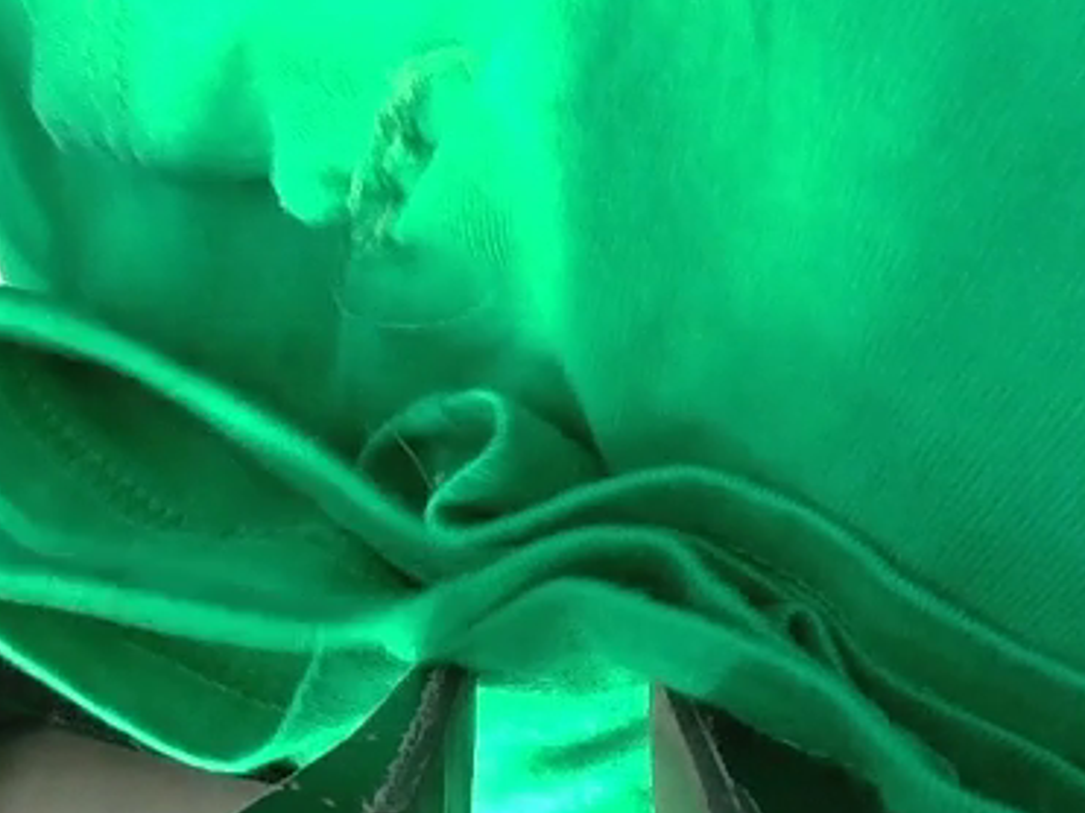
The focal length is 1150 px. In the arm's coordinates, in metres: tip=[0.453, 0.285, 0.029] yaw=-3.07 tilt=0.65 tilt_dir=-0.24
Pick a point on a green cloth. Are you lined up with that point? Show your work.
Green cloth: at (849, 273)
Spot straight below the gripper: (559, 667)
Gap right in the image ≈ 0.033 m
Gap up in the image ≈ 0.067 m
Image right, in the arm's axes = (cos(yaw), sin(yaw)) = (cos(-3.07), sin(-3.07)) = (-0.997, -0.072)
Image up, in the arm's axes = (-sin(yaw), cos(yaw)) = (0.072, -0.997)
Move = gap right · image right + gap up · image up = 0.033 · (-0.997, -0.072) + 0.067 · (0.072, -0.997) = (-0.028, -0.069) m
New position = tip + move = (0.453, 0.285) + (-0.028, -0.069) = (0.425, 0.216) m
Length of the move = √((-0.028)² + (-0.069)²) = 0.074 m
Lined up (within 0.02 m)? 0.074 ≥ 0.02, so no
